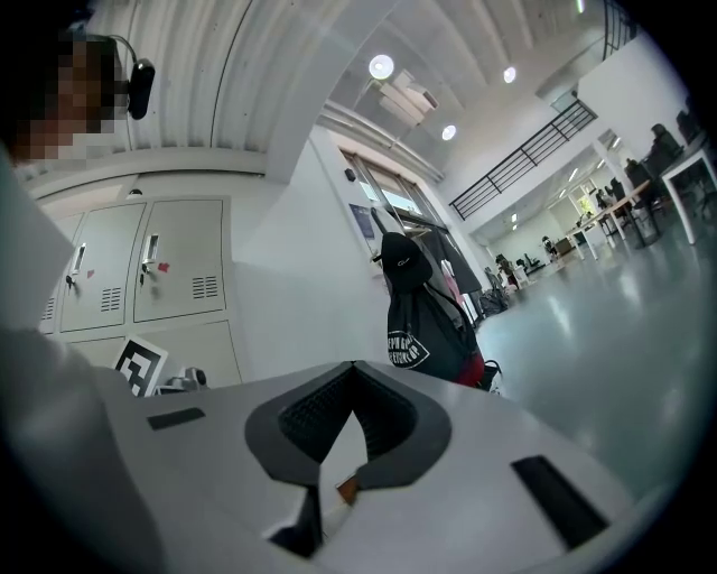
What is the depth value of the cap at (402, 259)? Reply in plain English. -> From the viewpoint of this photo, the cap at (402, 259) is 62.7 cm away.
Kindly provide the distance between the spot at (378, 352) and the cap at (402, 259). Reply in plain English. -> The cap at (402, 259) lies at a distance from the spot at (378, 352) of about 75.2 cm.
What distance separates the spot at (307, 272) from the camera? Reply in plain English. -> The distance between the lens and the spot at (307, 272) is 110.6 cm.
Identify whichever of the spot at (378, 352) and the spot at (413, 156) lies farther from the camera. Reply in plain English. -> In this photo, of the spot at (378, 352) and the spot at (413, 156), the more distant one is the spot at (413, 156).
What's the distance to the spot at (416, 289) from the camera position? Reply in plain English. -> The distance from the camera to the spot at (416, 289) is 61.8 cm.
I'd like to know the distance between the spot at (307, 272) and the spot at (290, 148). Reply in plain English. -> The direct distance between the spot at (307, 272) and the spot at (290, 148) works out to 102.7 cm.
So how much further back is the spot at (465, 228) than the spot at (215, 222), then? Reply in plain English. -> The depth gap between the spot at (215, 222) and the farther spot at (465, 228) is 448.6 cm.
In this picture, how far from the camera is the spot at (290, 148)? Reply in plain English. -> In camera coordinates, the spot at (290, 148) has a depth of 109.7 cm.
